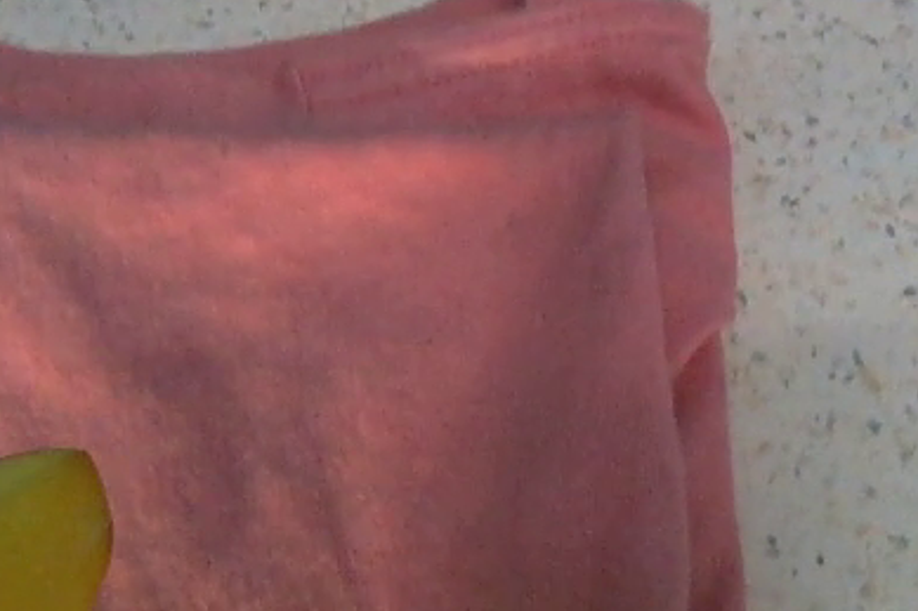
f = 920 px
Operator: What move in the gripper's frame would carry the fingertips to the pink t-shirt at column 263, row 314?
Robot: 5.3 centimeters to the left, then 2.4 centimeters down, then 6.6 centimeters forward.
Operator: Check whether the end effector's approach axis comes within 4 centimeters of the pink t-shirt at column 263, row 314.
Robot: No.
